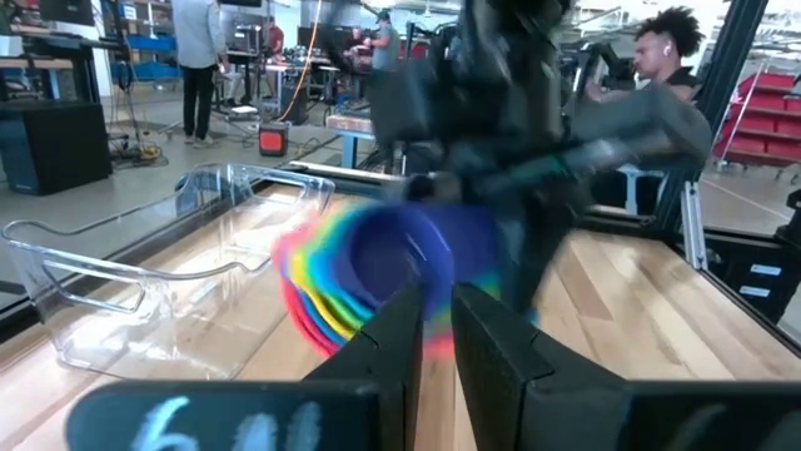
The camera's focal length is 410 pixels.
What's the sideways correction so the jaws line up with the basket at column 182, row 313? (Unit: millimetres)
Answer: 224 mm left, approximately.
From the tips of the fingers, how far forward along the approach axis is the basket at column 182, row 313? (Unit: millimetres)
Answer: Close to 239 mm.
